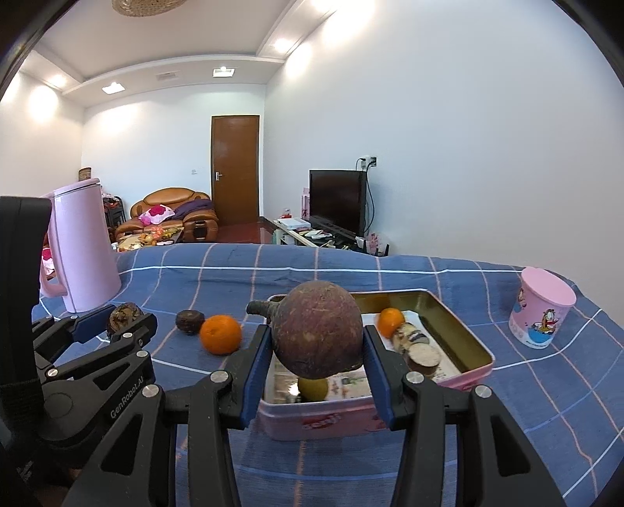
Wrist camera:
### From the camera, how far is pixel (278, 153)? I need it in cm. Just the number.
324.6

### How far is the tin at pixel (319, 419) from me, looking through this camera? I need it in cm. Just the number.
13.8

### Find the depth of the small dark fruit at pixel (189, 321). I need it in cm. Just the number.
25.3

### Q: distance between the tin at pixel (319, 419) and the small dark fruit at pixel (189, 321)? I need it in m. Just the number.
0.194

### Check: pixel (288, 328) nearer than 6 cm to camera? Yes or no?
No

